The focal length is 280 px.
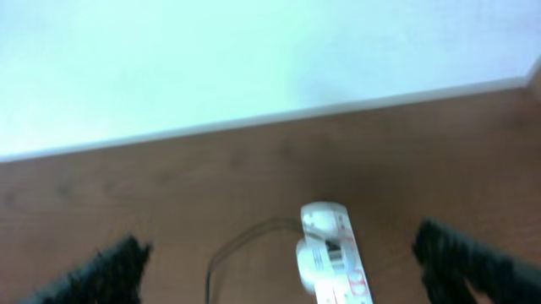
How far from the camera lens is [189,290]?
379 mm

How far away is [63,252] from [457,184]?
62.8 centimetres

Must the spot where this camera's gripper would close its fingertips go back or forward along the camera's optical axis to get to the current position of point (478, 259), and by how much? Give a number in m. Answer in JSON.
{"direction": "back", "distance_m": 0.029}

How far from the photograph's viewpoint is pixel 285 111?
0.54 metres

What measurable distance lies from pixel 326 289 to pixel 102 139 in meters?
0.51

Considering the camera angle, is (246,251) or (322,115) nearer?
(246,251)

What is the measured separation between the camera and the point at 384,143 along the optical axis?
472 millimetres

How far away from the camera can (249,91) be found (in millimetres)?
496

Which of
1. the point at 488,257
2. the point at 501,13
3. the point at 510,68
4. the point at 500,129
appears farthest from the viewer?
the point at 510,68

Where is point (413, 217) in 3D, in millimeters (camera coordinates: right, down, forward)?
(212, 97, 396)

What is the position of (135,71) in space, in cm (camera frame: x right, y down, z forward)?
(-21.5, -12.9, 44.3)

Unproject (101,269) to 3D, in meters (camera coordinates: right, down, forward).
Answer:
(-0.045, 0.032, 0.074)

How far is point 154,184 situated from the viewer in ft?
1.61

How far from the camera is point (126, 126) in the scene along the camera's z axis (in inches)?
21.24

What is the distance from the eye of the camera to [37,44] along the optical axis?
0.39 meters

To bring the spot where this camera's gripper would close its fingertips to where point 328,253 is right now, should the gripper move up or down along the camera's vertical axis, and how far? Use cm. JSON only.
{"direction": "down", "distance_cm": 8.8}

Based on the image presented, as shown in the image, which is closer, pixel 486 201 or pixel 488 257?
pixel 488 257

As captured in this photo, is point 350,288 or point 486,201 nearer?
point 350,288

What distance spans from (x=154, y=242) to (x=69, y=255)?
141 mm

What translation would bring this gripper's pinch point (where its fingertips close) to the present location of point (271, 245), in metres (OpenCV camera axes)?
(0.006, 0.103, 0.305)

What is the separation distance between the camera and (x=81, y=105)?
48.9 cm

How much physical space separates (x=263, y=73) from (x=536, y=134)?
45.6 centimetres

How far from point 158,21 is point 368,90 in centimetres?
37.3

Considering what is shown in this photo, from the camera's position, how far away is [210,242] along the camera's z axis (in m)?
0.41

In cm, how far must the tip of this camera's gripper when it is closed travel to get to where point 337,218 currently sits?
31.0

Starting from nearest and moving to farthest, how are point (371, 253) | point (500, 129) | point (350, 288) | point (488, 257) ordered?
point (488, 257), point (350, 288), point (371, 253), point (500, 129)

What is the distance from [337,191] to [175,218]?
10.44 inches
